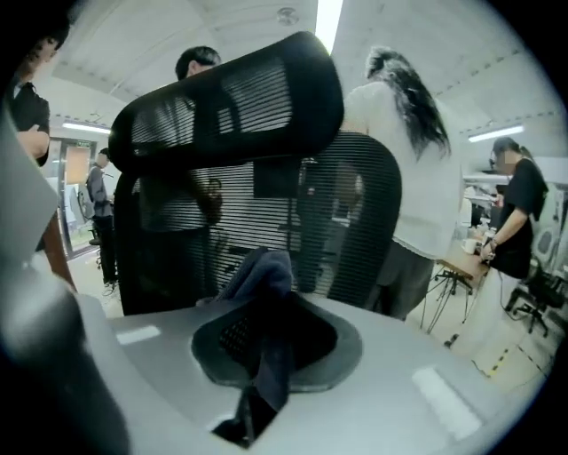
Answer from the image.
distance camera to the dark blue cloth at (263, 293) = 9.2 centimetres
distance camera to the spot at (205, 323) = 4.8 centimetres
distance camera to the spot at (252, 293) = 8.9 centimetres
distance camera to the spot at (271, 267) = 9.3 centimetres
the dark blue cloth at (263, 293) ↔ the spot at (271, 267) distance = 2.1 centimetres
